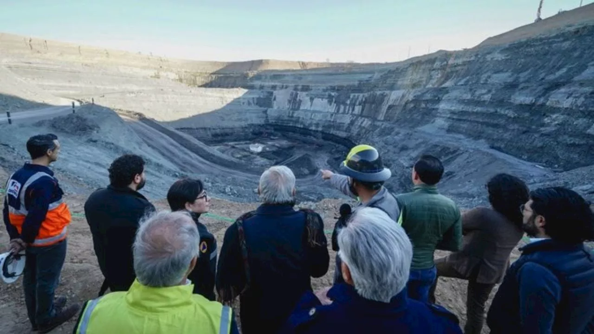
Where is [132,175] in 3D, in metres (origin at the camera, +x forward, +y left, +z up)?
(2.75, 1.46, -0.08)

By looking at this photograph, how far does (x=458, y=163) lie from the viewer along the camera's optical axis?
17.6 meters

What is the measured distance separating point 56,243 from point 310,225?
2.68 m

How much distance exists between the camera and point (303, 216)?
90.4 inches

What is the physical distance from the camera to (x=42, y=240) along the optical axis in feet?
9.84

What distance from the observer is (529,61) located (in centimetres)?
1870

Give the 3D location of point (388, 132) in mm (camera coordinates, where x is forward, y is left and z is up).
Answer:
(26422, -7802, 2903)

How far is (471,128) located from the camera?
19.6 metres

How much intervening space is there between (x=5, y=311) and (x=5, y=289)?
564 millimetres

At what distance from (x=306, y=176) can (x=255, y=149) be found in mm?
10080

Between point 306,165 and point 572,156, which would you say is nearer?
point 572,156

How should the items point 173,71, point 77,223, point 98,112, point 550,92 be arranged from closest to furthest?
point 77,223 → point 550,92 → point 98,112 → point 173,71

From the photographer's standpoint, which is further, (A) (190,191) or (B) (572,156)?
(B) (572,156)

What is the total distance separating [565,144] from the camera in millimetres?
14172

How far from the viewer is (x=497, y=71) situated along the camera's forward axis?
20531mm

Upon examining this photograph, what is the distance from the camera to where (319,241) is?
7.51 feet

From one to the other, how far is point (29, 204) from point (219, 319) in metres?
2.60

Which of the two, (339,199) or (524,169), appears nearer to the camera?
(339,199)

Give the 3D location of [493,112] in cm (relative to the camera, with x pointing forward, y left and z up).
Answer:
(1853, -1173, 326)

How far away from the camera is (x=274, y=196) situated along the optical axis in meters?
2.27

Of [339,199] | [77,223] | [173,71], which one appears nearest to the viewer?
[77,223]

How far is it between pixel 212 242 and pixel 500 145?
19.1 meters

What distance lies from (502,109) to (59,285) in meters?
21.1
